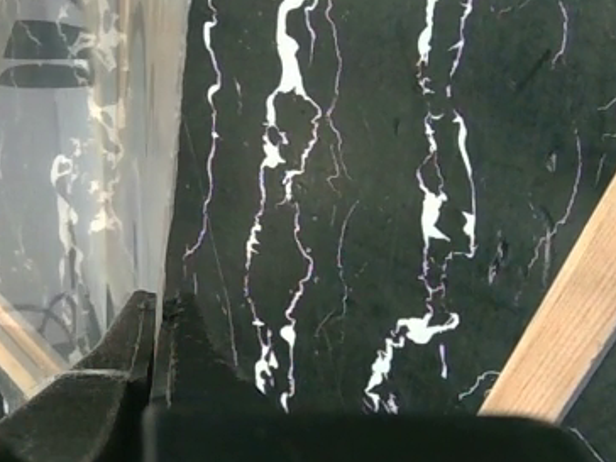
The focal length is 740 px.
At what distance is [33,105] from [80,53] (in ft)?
0.167

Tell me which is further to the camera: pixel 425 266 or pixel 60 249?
pixel 60 249

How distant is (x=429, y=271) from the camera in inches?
9.61

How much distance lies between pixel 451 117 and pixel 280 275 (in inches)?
3.58

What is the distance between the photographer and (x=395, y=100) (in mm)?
238

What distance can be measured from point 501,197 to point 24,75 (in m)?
0.245

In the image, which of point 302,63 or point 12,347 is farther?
point 12,347

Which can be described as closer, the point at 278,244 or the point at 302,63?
the point at 302,63

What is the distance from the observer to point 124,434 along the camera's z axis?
7.5 cm

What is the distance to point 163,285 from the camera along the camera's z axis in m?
0.323

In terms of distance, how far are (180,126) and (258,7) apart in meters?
0.061

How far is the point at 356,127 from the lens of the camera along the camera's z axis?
24.8 centimetres

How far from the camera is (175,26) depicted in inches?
11.14

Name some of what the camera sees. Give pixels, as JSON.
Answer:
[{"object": "clear pane", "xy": [75, 60]}]

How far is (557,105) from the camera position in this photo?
0.209 meters

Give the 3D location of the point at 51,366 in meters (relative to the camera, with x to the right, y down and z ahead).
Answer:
(-0.138, 0.073, 0.381)

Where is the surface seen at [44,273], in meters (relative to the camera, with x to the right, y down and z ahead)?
(-0.141, 0.023, 0.378)

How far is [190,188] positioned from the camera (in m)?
0.301
